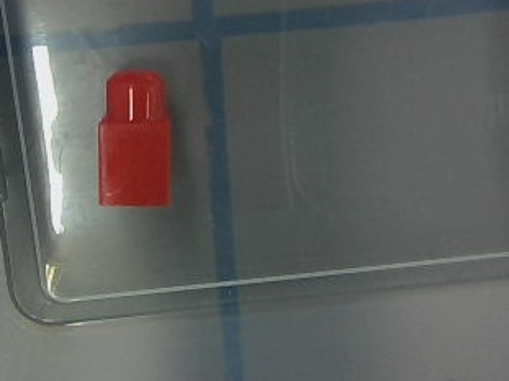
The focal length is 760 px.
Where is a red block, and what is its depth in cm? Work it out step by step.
Pixel: (135, 128)
Opposite edges: (134, 71), (134, 205)
Span in pixels = 205 − 71 = 134 px
Real span ≈ 5.8 cm
Distance from the camera = focal length × real span / span in pixels = 760 × 5.8 / 134 = 32.9 cm
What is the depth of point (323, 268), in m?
0.371
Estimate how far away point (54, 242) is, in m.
0.369
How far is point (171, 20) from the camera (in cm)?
34.8
